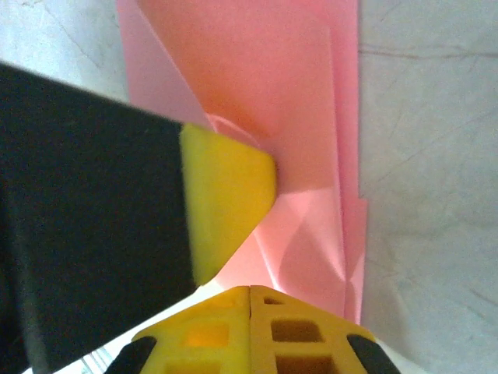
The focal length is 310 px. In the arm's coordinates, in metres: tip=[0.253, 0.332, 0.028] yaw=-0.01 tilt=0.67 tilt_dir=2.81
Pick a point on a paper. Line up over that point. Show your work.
Paper: at (257, 60)
Going straight down, the gripper lands at: (278, 279)
Error right in the picture ~ -0.006 m
Error up in the picture ~ 0.070 m
Picture right, in the arm's axes = (cos(yaw), sin(yaw)) = (cos(-0.01), sin(-0.01)) = (1.000, -0.010)
Picture up, in the arm's axes = (-sin(yaw), cos(yaw)) = (0.010, 1.000)
Move = error right * picture right + error up * picture up = -0.006 * (1.000, -0.010) + 0.070 * (0.010, 1.000) = (-0.005, 0.070) m
Goal = tip + move = (0.253, 0.332) + (-0.005, 0.070) = (0.248, 0.402) m
Distance to move = sqrt((-0.005)**2 + 0.070**2) = 0.070 m
Lined up to begin with (within 0.02 m)? 0.070 >= 0.02, so no
